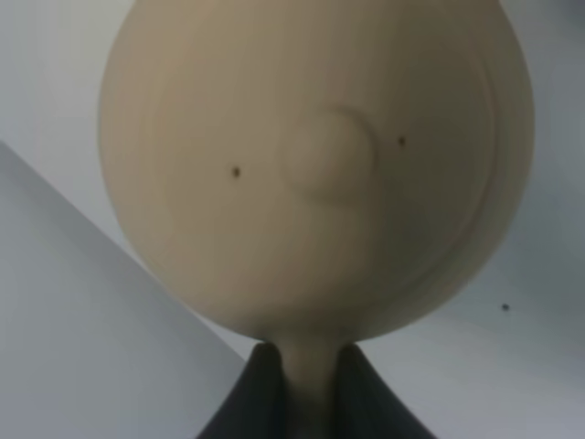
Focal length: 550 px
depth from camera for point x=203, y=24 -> about 3.8 in
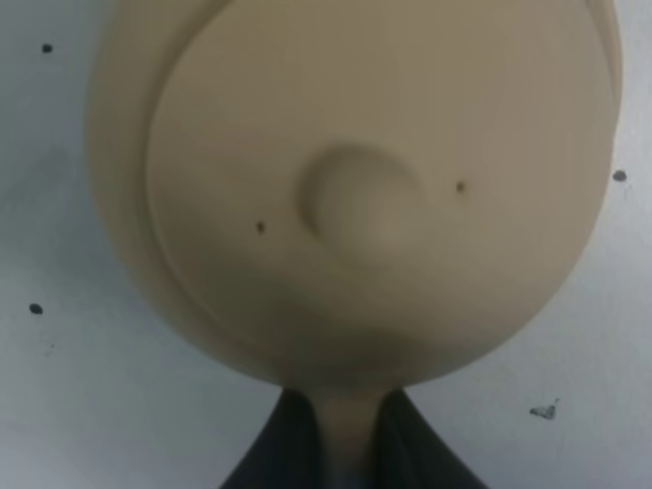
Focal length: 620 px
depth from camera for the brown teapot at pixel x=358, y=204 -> about 3.7 in
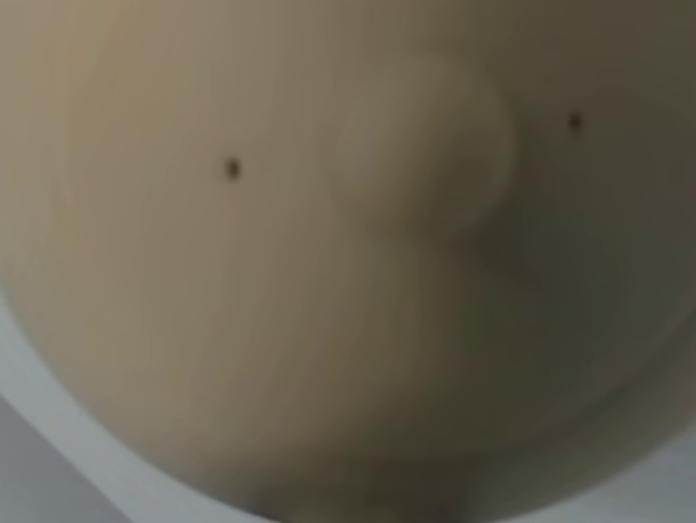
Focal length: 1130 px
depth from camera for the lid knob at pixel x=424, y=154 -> about 3.6 in
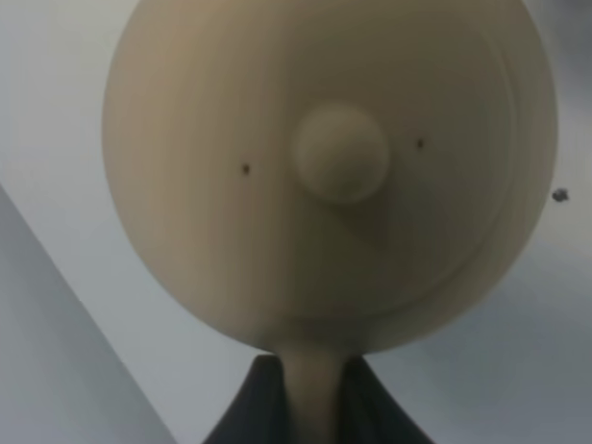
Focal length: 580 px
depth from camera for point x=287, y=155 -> about 3.7 in
